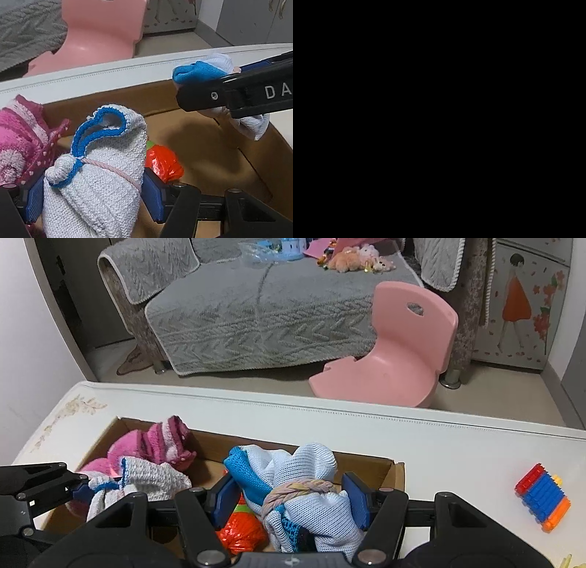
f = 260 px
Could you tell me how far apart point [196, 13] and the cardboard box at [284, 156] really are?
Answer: roughly 139.6 cm
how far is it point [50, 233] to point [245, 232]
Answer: I get 9.0 cm.
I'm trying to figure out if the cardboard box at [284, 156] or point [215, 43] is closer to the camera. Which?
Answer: The cardboard box at [284, 156] is closer.
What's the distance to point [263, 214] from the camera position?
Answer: Depth: 8.3 cm.
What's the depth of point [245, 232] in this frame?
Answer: Its depth is about 6.8 cm.
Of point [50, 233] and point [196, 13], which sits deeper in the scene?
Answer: My answer is point [196, 13].
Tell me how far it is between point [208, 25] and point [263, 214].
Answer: 150.1 cm
